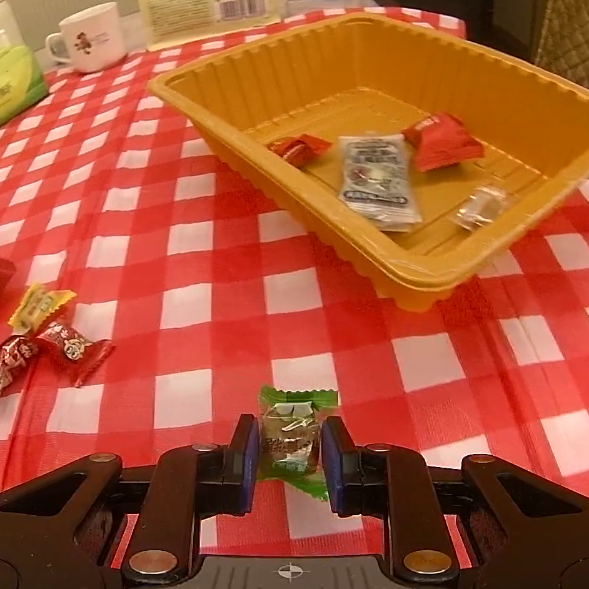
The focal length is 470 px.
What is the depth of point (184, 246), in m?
0.27
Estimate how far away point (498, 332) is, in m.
0.21
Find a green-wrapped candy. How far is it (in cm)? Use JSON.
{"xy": [292, 433], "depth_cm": 13.5}
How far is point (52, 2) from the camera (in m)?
0.99
